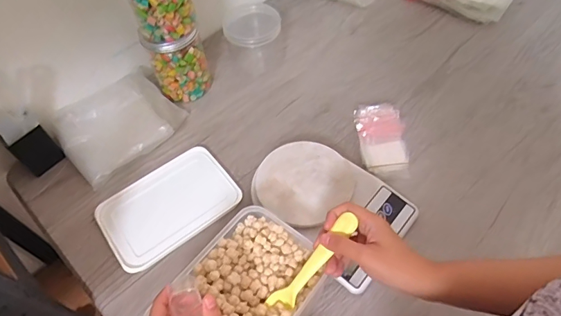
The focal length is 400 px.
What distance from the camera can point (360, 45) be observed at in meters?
0.771

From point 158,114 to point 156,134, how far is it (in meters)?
0.054

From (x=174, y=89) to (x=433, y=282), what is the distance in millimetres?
508

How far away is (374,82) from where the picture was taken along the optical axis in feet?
2.317

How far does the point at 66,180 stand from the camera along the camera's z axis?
634mm

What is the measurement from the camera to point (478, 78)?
0.699 m

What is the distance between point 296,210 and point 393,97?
0.944 ft

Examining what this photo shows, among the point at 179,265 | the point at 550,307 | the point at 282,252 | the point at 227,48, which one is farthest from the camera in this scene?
the point at 227,48

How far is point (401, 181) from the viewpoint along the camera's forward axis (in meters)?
0.584

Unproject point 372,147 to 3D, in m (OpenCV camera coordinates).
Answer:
(0.138, -0.015, 0.603)

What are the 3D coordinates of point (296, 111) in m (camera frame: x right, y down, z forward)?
(0.026, -0.078, 0.681)

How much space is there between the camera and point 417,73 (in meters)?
0.720

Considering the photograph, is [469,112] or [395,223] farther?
[469,112]

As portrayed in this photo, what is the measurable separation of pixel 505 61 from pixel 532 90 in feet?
0.239

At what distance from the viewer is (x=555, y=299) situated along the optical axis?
23.7cm

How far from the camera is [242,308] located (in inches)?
16.76

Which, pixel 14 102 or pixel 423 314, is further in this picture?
pixel 14 102

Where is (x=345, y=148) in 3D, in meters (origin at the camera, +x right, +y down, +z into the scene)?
(0.104, -0.015, 0.639)

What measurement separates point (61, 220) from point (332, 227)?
16.28 inches

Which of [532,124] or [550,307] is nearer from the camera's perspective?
[550,307]

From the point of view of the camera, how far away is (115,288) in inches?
20.70

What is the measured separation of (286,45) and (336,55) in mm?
99

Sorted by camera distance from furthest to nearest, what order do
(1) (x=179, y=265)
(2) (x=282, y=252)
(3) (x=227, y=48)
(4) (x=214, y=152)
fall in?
(3) (x=227, y=48)
(4) (x=214, y=152)
(1) (x=179, y=265)
(2) (x=282, y=252)
